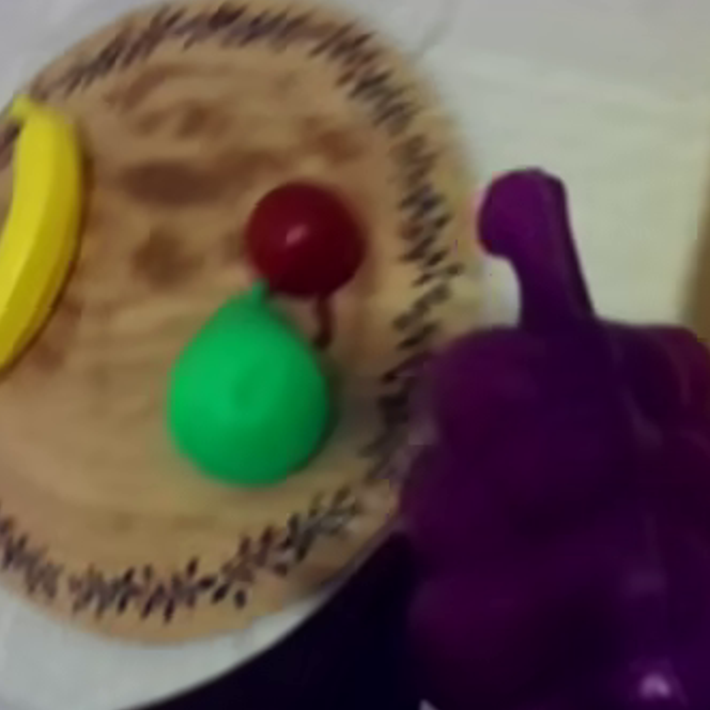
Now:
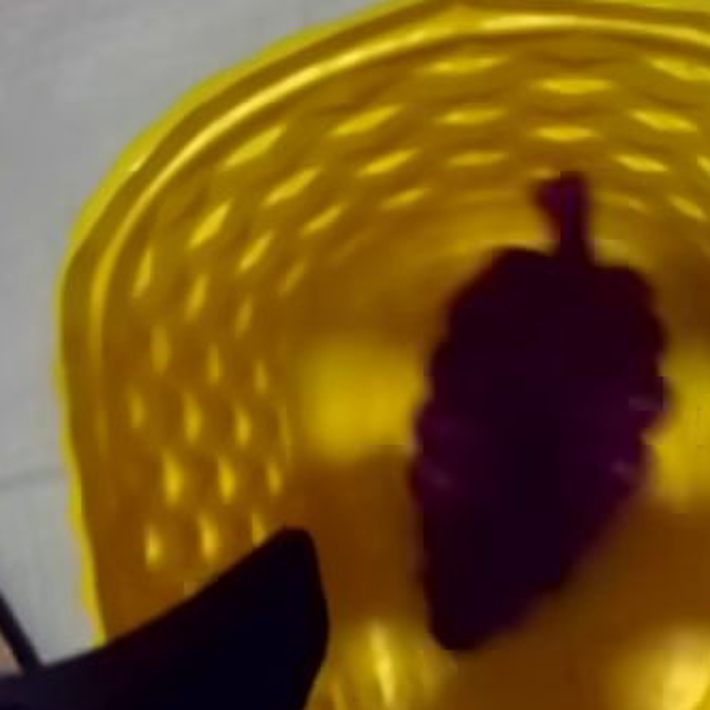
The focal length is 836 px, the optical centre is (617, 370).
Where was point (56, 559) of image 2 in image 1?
[537, 151]
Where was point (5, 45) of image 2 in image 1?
out of view
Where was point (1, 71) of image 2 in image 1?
out of view
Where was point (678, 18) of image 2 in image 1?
out of view
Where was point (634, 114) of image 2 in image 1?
out of view
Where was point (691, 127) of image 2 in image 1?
out of view
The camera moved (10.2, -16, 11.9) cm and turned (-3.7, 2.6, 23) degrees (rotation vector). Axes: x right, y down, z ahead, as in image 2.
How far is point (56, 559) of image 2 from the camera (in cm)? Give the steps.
Same point in image 1: (537, 151)
Lens distortion: too large to triangulate
Depth ≈ 23.4 cm
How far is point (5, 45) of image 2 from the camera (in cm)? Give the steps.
Same point in image 1: out of view, so can't triangulate
Depth ≈ 25.7 cm
